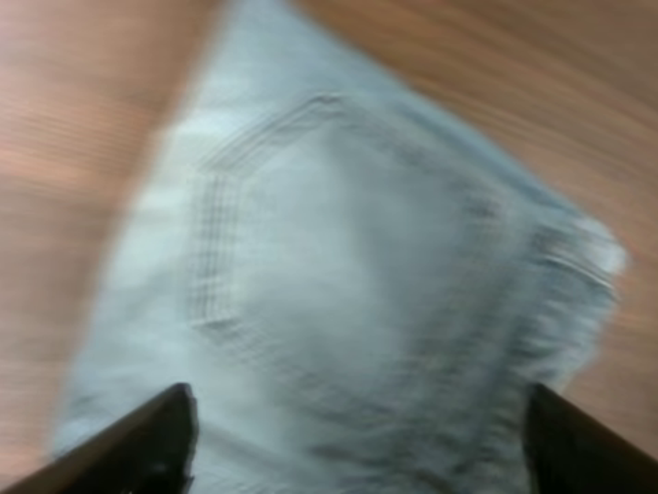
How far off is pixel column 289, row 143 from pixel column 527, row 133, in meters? 0.147 m
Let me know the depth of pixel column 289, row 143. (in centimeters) 23.2 cm
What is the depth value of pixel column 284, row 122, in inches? 9.0 in
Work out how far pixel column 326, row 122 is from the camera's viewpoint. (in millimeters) 234 mm
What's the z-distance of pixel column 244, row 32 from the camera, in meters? 0.214 m
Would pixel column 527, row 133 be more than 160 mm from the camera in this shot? yep
